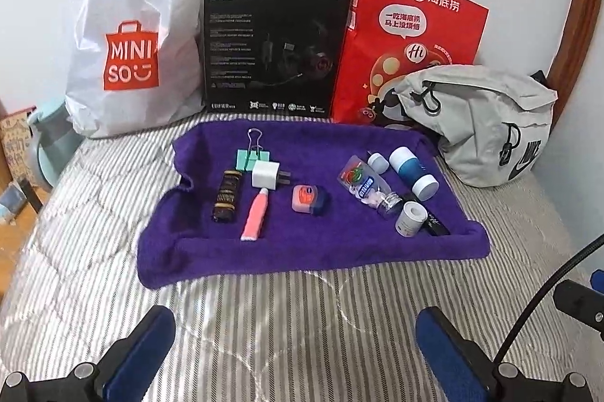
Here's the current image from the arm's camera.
Is the part of the white shopping bag at (135, 54) lost if only the left half of the frame is kept? Answer: No.
After a left-right flip of the picture, where would the pink tube at (256, 219) sit relative to the white roll at (409, 219): right or left? Answer: Right.
Want the white roll at (409, 219) closer to the image centre? Push it from which side, left or right? Answer: Right.
